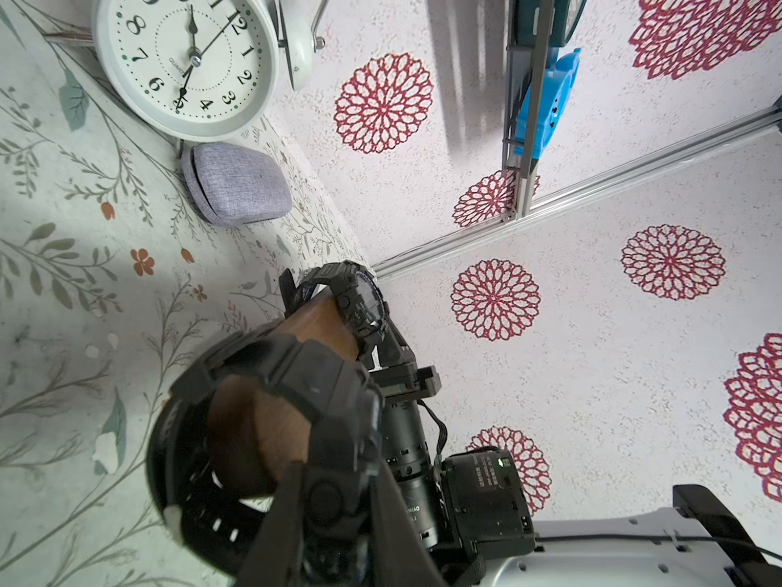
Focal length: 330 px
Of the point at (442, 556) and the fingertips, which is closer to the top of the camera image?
The fingertips are closer to the top edge than the point at (442, 556).
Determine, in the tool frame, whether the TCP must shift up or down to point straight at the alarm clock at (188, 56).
Shift up.
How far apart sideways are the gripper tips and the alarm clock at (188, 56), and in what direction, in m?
For the alarm clock at (188, 56): 0.093 meters left.
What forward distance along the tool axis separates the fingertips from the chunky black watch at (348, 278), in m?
0.145 meters.
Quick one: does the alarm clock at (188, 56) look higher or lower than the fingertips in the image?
The alarm clock at (188, 56) is higher in the image.
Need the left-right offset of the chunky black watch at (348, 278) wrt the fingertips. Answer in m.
Probably 0.003 meters right.
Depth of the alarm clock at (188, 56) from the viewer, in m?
It's about 0.197 meters away.
